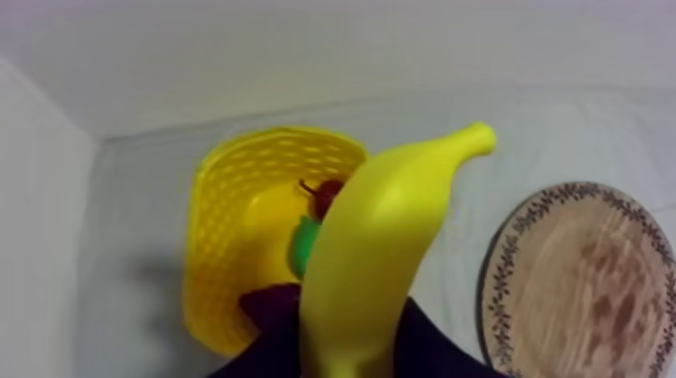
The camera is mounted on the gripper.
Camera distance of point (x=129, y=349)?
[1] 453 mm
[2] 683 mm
[1] 453 mm
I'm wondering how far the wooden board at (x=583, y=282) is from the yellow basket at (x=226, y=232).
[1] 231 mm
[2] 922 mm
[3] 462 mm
[3] 462 mm
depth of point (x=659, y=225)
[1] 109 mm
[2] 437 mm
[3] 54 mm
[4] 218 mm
[2] 437 mm
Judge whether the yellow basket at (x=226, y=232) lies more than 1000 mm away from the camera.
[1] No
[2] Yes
[1] No
